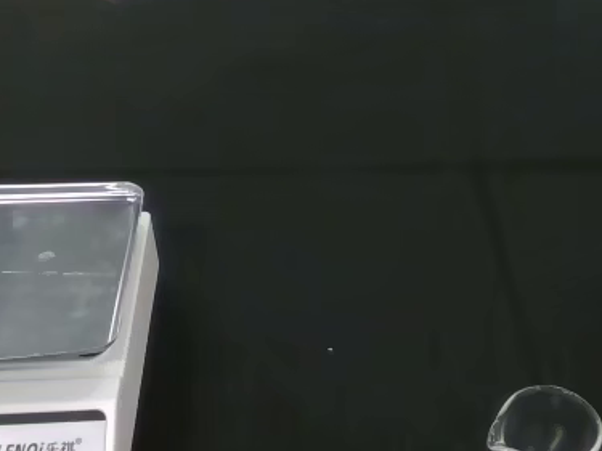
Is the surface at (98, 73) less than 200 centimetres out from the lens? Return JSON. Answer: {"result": true}
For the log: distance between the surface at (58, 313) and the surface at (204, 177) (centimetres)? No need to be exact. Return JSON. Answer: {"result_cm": 23}
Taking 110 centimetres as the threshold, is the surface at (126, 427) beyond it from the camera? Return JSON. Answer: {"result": false}
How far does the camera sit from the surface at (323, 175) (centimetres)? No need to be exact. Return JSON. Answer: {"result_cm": 79}
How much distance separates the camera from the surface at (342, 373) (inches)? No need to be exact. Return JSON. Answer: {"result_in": 25}
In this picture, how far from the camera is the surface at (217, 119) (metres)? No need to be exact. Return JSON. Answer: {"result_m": 0.85}
